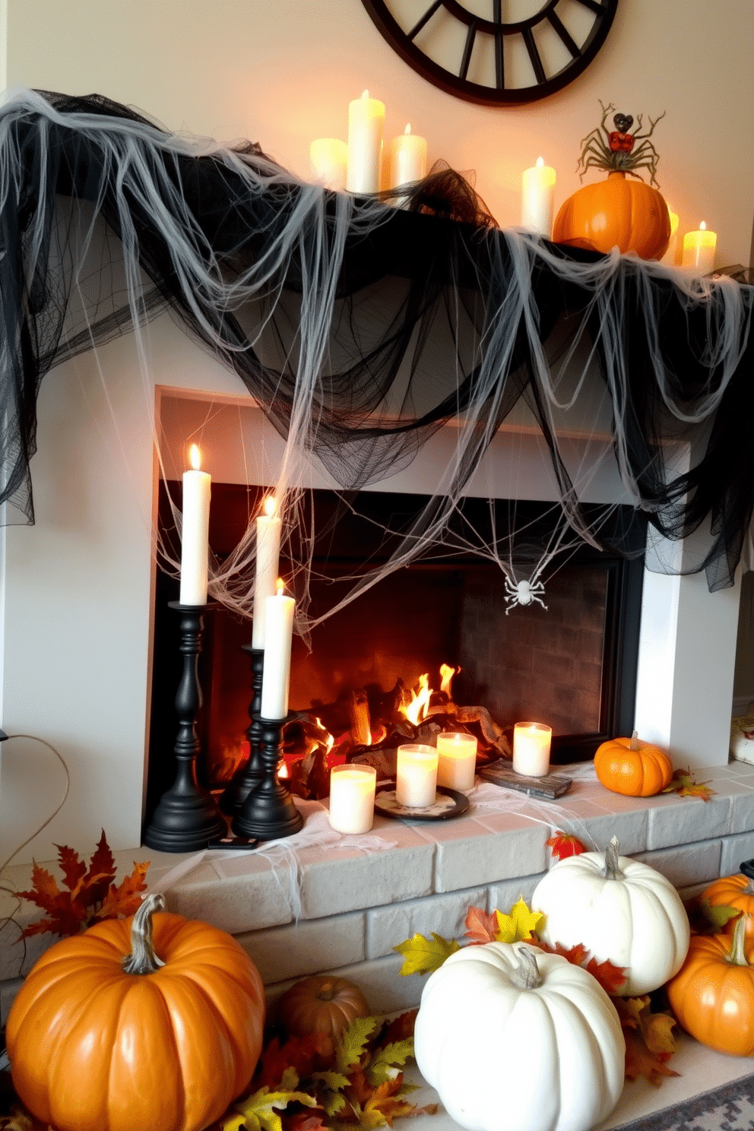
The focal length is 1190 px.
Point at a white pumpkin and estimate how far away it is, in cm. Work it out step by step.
Position in the image: (616, 915)
Endpoints: (549, 872), (683, 959)
Size in the image = √((683 − 549)² + (959 − 872)²) = 160 px
Physical size ≈ 23.0 cm
Depth = focal length × physical size ÷ size in the image = 1190 × 23.0 ÷ 160 = 171.1 cm
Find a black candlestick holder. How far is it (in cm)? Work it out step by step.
Position in the image: (187, 795)
Endpoints: (185, 850), (191, 605)
Size in the image = √((191 − 185)² + (850 − 605)²) = 245 px
Physical size ≈ 35.3 cm
Depth = focal length × physical size ÷ size in the image = 1190 × 35.3 ÷ 245 = 171.5 cm
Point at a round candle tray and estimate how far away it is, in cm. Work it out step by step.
Position in the image: (429, 812)
Endpoints: (375, 803), (468, 806)
Size in the image = √((468 − 375)² + (806 − 803)²) = 93 px
Physical size ≈ 15.1 cm
Depth = focal length × physical size ÷ size in the image = 1190 × 15.1 ÷ 93 = 193.2 cm
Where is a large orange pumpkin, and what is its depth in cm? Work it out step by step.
Position in the image: (615, 218)
Endpoints: (556, 216), (670, 220)
Size in the image = √((670 − 556)² + (220 − 216)²) = 114 px
Physical size ≈ 17.9 cm
Depth = focal length × physical size ÷ size in the image = 1190 × 17.9 ÷ 114 = 186.9 cm
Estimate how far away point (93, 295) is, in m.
1.608
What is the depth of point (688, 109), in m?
2.124
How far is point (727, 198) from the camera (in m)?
2.188
